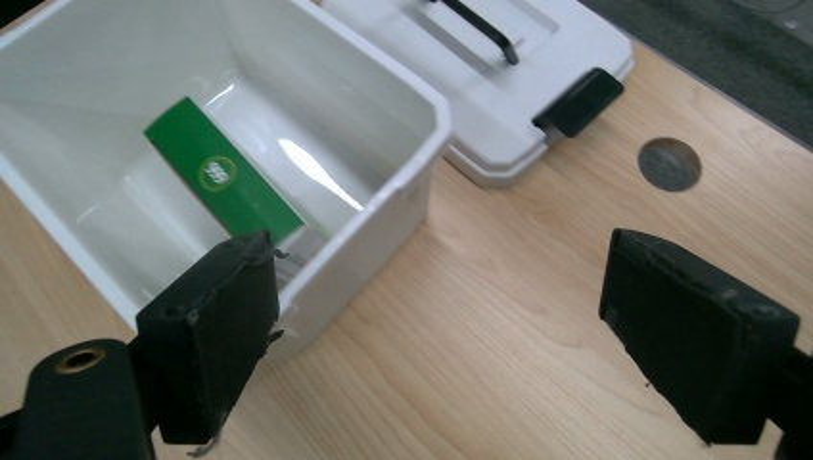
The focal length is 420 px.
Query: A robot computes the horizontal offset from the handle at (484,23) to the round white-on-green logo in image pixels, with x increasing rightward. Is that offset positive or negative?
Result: negative
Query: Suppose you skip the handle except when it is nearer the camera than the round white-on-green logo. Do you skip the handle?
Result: yes
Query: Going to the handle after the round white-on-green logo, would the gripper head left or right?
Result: right
